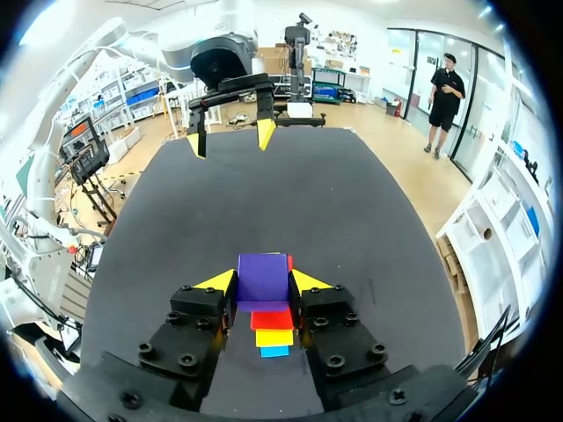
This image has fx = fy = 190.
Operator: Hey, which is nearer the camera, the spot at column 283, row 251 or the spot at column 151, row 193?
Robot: The closer one is the spot at column 283, row 251.
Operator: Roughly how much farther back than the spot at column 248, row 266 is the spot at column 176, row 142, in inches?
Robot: By about 18.0 inches.
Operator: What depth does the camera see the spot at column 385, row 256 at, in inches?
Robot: It's roughly 10.0 inches from the lens.
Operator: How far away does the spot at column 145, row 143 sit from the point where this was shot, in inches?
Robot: The camera is 94.3 inches from the spot at column 145, row 143.
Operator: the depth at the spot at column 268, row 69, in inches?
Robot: The depth is 111.9 inches.
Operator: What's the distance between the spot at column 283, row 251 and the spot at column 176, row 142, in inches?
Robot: I get 20.8 inches.
